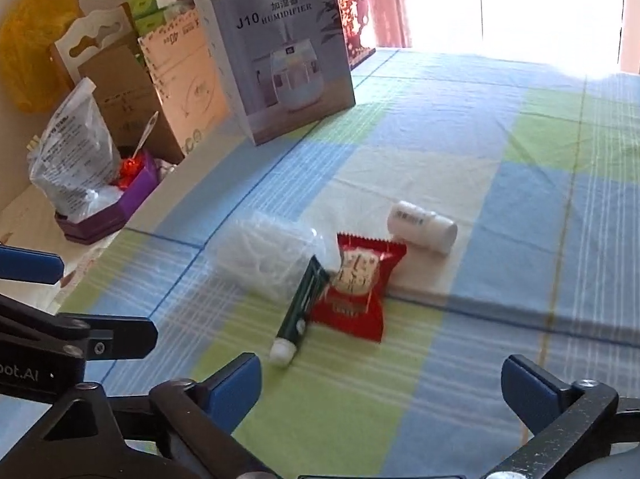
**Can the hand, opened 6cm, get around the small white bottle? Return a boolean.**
True

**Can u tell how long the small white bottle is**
Around 5.1cm.

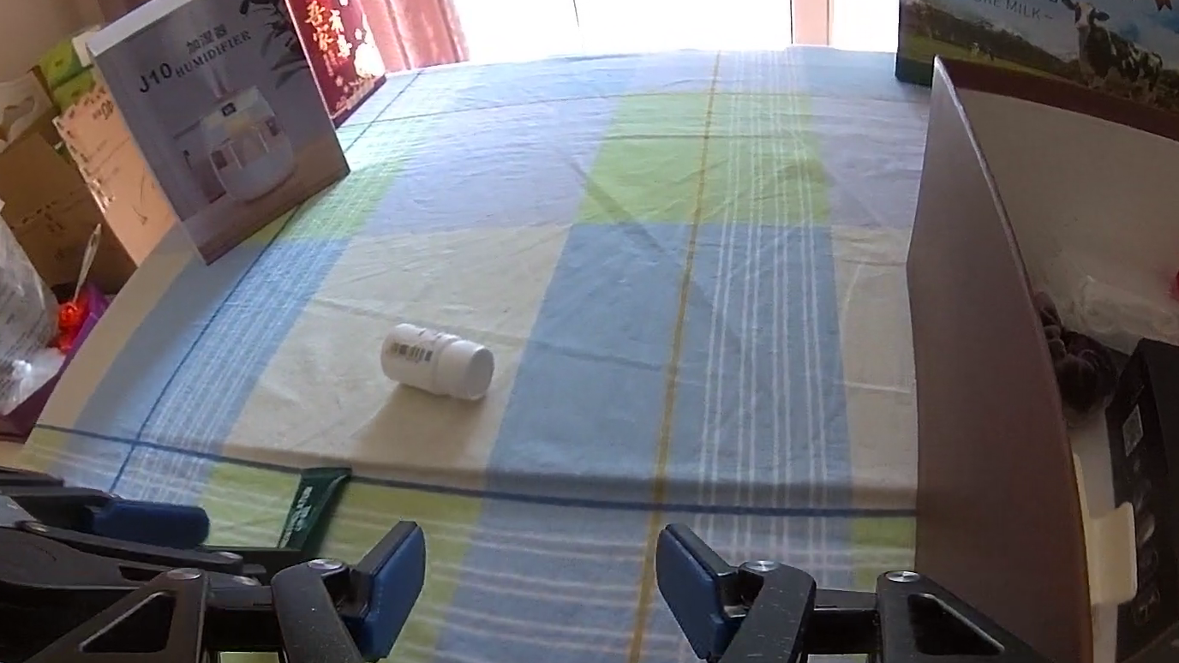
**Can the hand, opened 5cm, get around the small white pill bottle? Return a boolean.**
True

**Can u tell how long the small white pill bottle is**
Around 5.2cm.

